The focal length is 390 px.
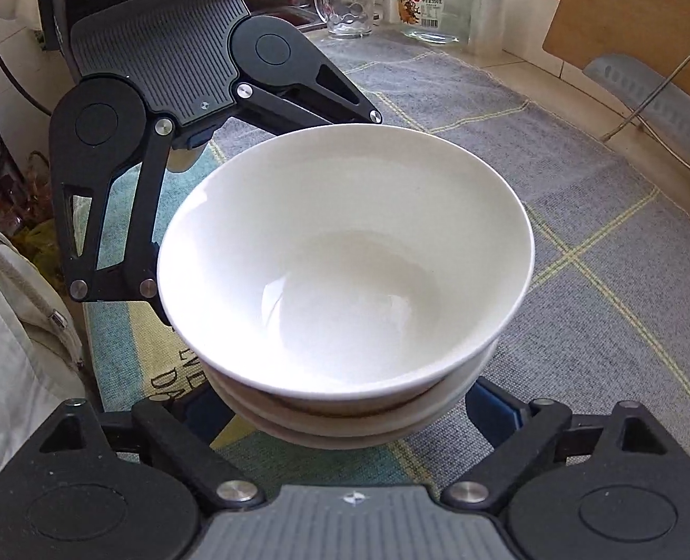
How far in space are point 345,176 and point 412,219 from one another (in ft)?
0.096

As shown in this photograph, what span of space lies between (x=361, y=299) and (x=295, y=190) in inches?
1.82

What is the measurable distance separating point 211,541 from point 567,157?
0.347 metres

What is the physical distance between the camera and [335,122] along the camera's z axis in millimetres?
186

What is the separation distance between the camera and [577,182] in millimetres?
262

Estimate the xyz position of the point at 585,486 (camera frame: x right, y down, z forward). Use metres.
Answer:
(0.040, 0.035, 0.050)

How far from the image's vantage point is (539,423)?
0.077m

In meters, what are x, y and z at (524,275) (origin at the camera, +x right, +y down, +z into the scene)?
(0.047, -0.001, 0.095)

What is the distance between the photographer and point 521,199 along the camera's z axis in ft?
0.809

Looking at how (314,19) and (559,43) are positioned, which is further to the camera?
(314,19)

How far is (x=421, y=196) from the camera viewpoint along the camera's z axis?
13.7 cm

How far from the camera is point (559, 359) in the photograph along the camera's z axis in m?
0.176

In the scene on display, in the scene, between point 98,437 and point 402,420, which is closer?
point 98,437

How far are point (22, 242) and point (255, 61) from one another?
1700 millimetres

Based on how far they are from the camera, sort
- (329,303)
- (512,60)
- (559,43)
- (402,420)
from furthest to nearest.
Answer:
(512,60) > (559,43) > (329,303) > (402,420)

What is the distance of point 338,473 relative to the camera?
0.494 feet

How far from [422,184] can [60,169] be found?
0.136m

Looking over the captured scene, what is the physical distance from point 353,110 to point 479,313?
0.122m

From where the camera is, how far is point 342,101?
17.8cm

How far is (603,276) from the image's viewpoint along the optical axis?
0.680 ft

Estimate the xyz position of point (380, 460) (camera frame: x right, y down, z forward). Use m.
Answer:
(0.015, 0.076, 0.153)

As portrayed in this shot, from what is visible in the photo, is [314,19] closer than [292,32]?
No

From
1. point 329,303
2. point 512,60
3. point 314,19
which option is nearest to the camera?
point 329,303
